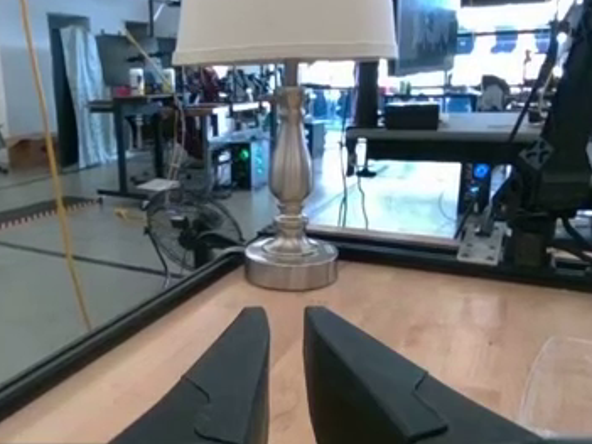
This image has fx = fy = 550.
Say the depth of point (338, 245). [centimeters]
82.6
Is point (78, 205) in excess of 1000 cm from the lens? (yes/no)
No.
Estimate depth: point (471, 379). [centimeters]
50.3
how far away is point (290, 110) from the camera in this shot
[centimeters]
69.1
